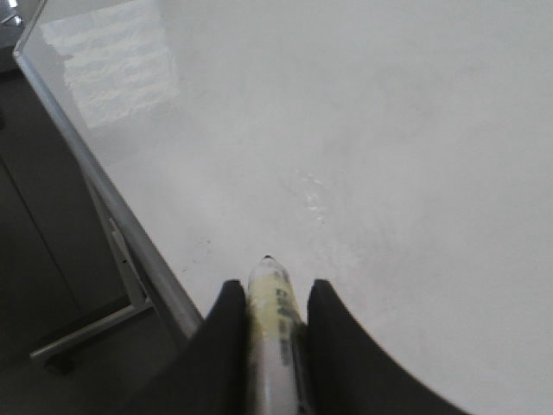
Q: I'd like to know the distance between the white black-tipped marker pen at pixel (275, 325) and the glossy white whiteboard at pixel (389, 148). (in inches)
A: 7.2 in
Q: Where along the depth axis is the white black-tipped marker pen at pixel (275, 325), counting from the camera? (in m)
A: 0.091 m
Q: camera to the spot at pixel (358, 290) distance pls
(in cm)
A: 24.2 cm
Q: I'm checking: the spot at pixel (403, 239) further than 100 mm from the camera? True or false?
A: True
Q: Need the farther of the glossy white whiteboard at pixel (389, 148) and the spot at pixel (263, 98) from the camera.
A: The spot at pixel (263, 98)
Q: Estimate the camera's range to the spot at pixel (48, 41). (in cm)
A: 60.6 cm
